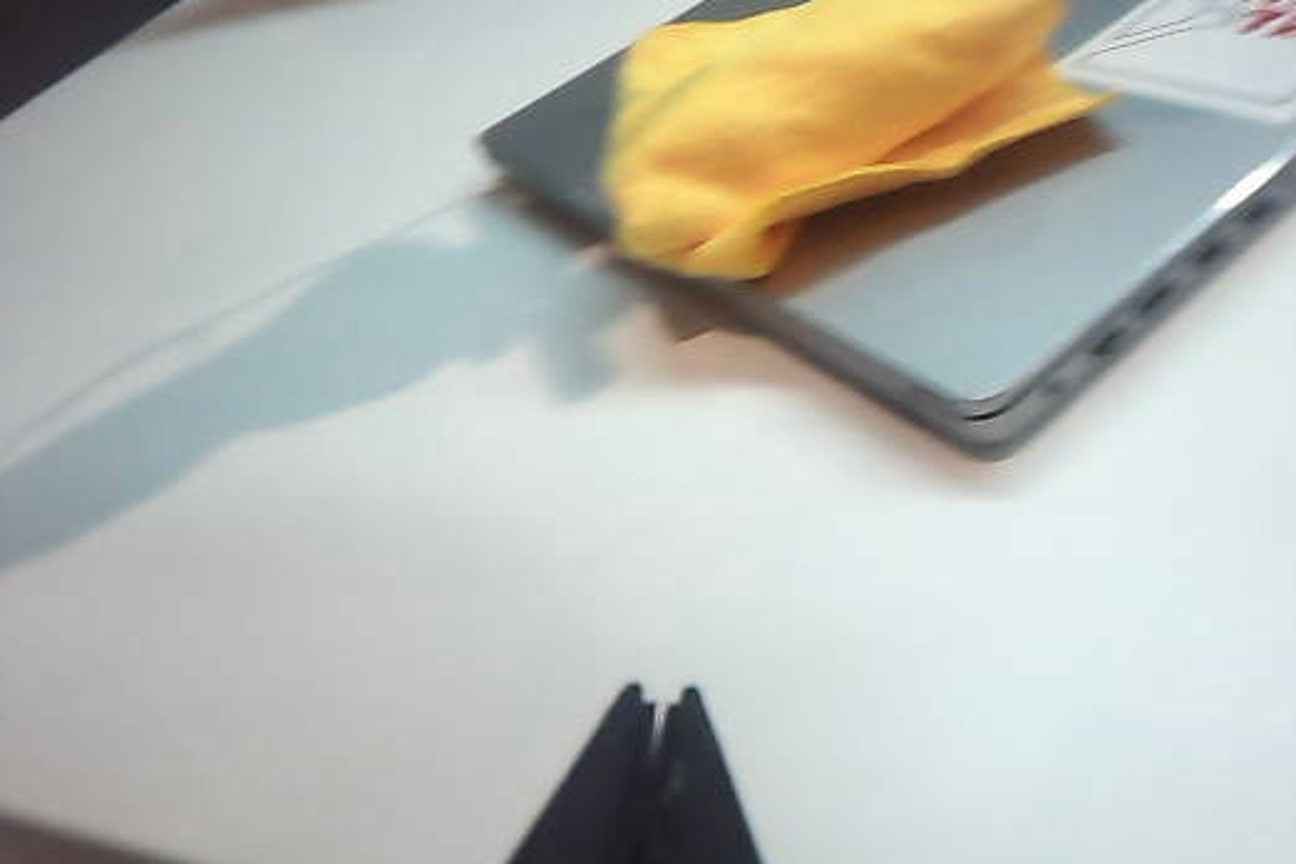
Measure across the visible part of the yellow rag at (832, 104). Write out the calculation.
True size ≈ 14.6 cm
Edges: (606, 190), (1059, 19)
Size in the image = √((1059 − 606)² + (190 − 19)²) = 484 px
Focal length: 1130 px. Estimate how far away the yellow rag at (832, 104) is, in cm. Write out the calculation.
Distance = focal length × true size ÷ size in the image = 1130 × 14.6 ÷ 484 = 34.1 cm
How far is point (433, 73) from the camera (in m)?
0.667
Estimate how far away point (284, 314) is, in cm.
47.8
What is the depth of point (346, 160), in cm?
60.0
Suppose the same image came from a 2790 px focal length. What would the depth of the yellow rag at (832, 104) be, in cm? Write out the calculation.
Distance = focal length × true size ÷ size in the image = 2790 × 14.6 ÷ 484 = 84.2 cm
